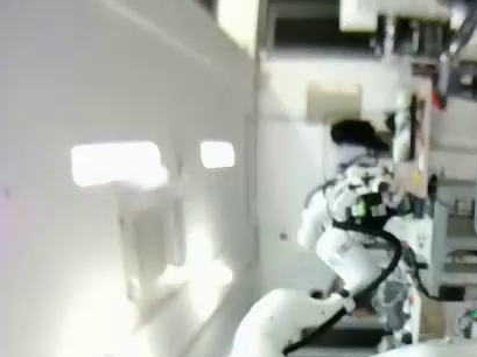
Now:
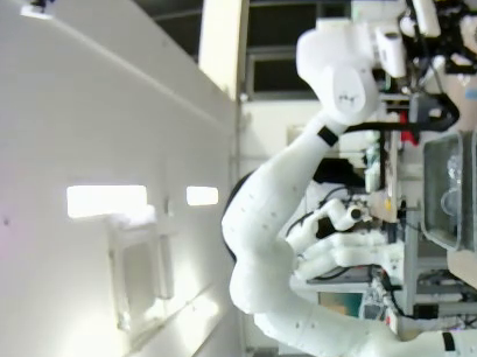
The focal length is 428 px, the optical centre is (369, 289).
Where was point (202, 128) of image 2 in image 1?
[219, 88]
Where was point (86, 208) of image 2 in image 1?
[95, 175]
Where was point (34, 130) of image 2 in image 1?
[37, 95]
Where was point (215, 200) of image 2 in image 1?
[231, 162]
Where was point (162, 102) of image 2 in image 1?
[178, 61]
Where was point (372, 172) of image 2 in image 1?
[401, 141]
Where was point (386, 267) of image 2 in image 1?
[412, 244]
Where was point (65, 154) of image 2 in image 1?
[72, 119]
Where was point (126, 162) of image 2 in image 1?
[138, 125]
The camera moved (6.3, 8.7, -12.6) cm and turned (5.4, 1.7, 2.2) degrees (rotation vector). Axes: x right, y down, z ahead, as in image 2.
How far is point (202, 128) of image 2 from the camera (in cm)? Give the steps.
In image 1: (219, 88)
Lens distortion: too large to triangulate
Depth by eye ≈ 423.1 cm
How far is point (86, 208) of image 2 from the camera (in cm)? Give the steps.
In image 1: (95, 175)
Lens distortion: too large to triangulate
Depth by eye ≈ 209.2 cm
